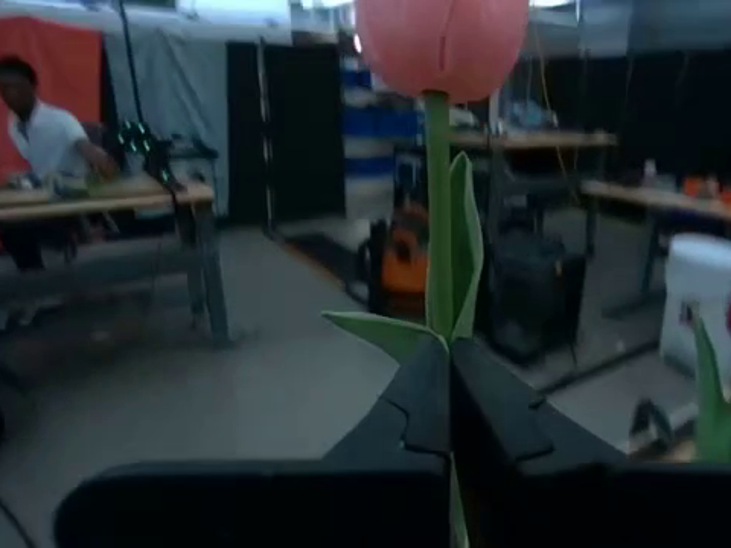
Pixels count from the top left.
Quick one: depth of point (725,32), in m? It's roughly 3.913 meters from the lens.
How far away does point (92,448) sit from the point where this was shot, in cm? Approximately 196.8 centimeters.
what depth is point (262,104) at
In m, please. It's roughly 4.837 meters from the lens.
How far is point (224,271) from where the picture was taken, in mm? Somewhere near 3841 millimeters.
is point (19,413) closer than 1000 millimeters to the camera nope
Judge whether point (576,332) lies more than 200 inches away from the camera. nope
